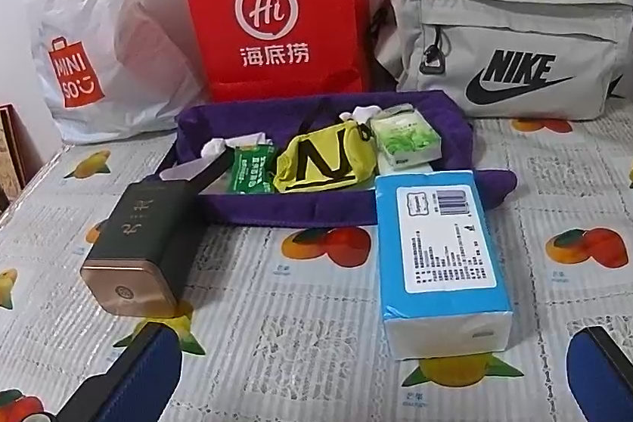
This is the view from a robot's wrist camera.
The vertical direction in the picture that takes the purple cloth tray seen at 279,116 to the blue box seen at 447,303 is down.
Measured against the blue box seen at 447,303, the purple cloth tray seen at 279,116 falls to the left in the image.
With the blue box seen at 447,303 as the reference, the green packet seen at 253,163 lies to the left in the picture.
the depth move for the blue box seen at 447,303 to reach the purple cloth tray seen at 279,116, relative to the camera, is farther
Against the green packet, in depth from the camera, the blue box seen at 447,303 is closer.
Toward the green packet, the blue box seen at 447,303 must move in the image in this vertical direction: up.
